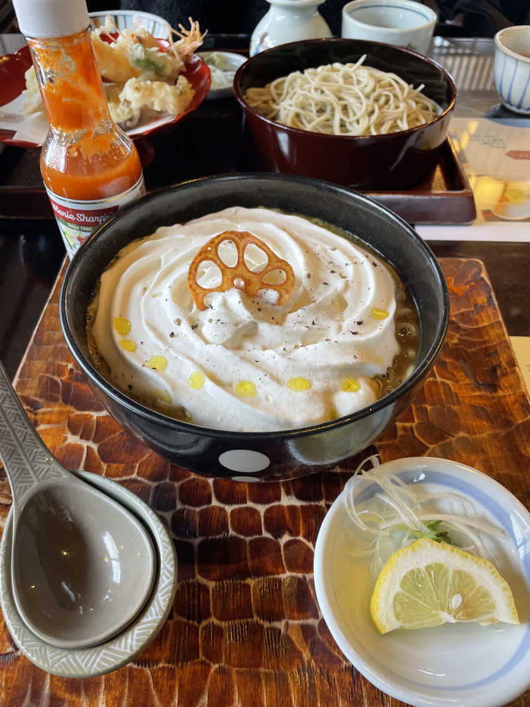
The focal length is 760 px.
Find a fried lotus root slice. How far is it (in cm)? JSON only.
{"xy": [239, 268], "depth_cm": 37.1}
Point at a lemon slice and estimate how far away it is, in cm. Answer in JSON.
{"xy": [438, 589], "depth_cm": 31.8}
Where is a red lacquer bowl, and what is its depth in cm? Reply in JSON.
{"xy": [346, 149], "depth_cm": 48.3}
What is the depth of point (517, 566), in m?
0.331
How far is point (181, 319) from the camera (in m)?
0.365
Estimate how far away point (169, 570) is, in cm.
32.6
